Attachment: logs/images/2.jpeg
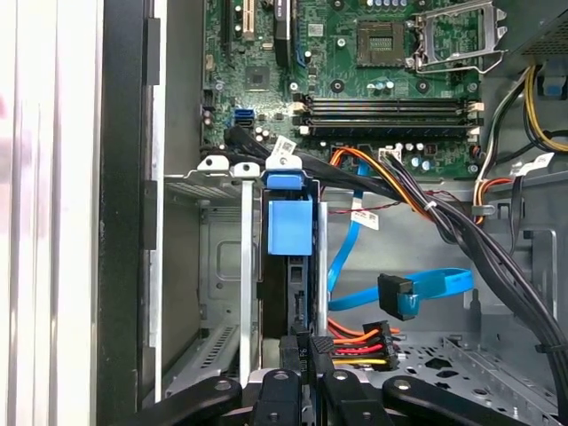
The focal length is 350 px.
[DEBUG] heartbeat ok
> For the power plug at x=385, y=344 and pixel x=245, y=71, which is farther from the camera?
Pixel x=245, y=71.
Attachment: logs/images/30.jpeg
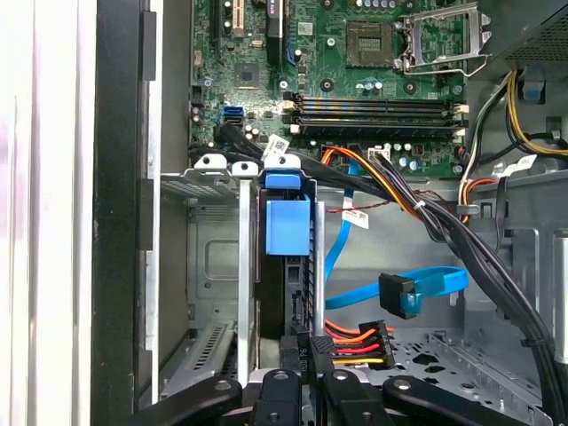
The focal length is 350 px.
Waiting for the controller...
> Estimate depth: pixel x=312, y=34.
Approx. 31.3 cm.
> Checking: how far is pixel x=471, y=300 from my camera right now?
Approx. 27.1 cm.
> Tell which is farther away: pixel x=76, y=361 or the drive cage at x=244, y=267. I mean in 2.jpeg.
Pixel x=76, y=361.
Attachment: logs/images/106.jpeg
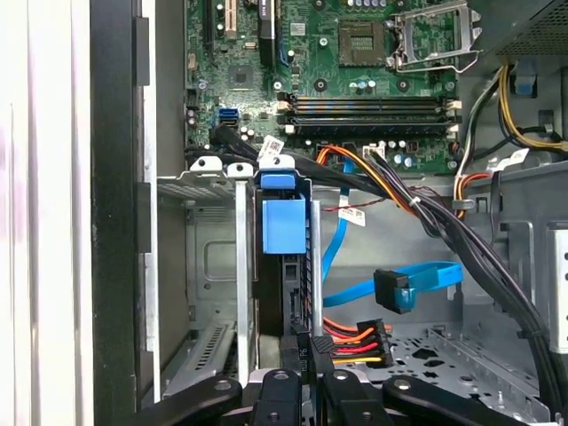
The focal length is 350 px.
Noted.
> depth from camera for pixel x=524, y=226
Approx. 23.9 cm.
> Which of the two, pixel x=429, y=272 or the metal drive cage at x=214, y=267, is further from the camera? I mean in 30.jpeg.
The metal drive cage at x=214, y=267.
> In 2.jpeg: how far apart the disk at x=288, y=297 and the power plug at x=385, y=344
Approx. 5.5 cm.
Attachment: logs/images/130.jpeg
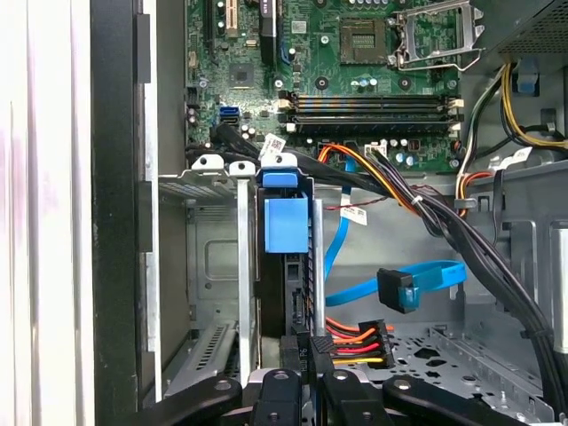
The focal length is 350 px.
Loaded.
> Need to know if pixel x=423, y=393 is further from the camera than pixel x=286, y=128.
Nope.
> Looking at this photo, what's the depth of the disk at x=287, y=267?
Approx. 17.4 cm.
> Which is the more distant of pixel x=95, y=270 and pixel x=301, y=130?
Pixel x=301, y=130.
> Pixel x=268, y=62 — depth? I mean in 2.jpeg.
Approx. 31.4 cm.
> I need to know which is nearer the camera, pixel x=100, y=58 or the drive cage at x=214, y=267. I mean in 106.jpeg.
Pixel x=100, y=58.
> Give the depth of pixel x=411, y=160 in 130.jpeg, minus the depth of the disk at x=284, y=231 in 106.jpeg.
13.7 cm.
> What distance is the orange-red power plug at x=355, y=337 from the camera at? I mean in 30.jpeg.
Approx. 18.0 cm.
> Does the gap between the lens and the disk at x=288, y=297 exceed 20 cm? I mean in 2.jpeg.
Nope.
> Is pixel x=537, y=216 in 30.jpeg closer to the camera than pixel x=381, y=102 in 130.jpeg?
Yep.
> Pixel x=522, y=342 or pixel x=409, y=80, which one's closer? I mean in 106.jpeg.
Pixel x=522, y=342.
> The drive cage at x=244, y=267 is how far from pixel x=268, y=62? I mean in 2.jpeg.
Approx. 21.5 cm.
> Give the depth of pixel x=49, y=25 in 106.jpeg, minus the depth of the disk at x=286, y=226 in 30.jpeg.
16.1 cm.
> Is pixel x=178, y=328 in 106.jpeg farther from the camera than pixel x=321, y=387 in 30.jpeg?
Yep.
